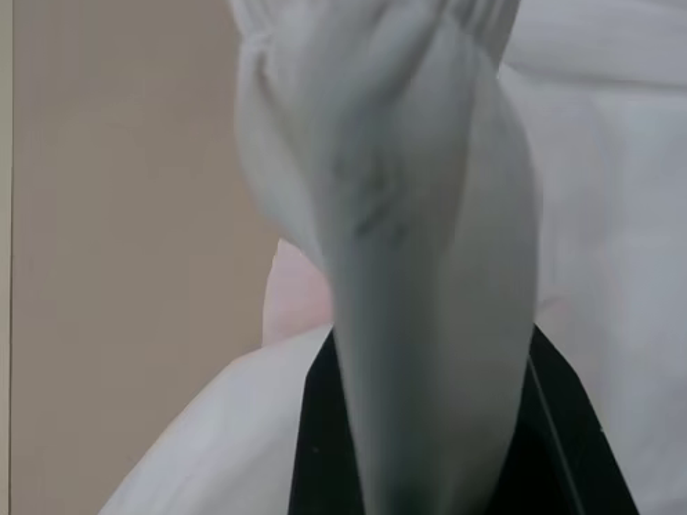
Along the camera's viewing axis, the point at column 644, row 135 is 208mm out.
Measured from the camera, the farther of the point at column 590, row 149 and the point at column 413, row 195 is the point at column 590, row 149.
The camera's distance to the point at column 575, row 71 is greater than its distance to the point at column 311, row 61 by 159mm.
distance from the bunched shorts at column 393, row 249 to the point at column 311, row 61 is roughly 26mm
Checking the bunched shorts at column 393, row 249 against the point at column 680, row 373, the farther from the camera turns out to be the point at column 680, row 373.
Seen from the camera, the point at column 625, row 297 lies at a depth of 188mm.
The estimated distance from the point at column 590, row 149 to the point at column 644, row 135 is 20mm.
